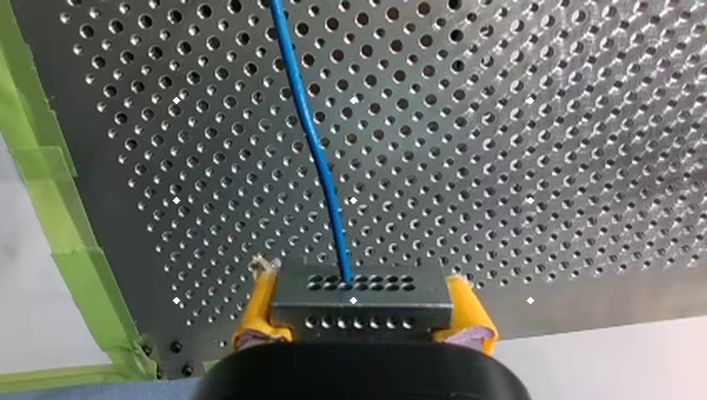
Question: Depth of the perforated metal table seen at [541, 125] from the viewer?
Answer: Roughly 14.4 in.

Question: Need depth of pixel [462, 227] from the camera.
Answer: Roughly 16.0 in.

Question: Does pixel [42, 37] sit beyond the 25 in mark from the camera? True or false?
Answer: False.

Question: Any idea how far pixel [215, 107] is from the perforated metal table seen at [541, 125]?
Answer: Roughly 9.2 in.

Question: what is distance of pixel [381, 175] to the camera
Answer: Roughly 15.1 in.

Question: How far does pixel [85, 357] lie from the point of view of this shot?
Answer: Roughly 18.8 in.

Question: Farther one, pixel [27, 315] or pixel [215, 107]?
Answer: Pixel [27, 315].

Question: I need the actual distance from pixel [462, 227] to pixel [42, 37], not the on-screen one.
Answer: Roughly 13.0 in.

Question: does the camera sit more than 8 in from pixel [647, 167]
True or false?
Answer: True.

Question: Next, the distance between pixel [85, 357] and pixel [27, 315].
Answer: Roughly 2.6 in.

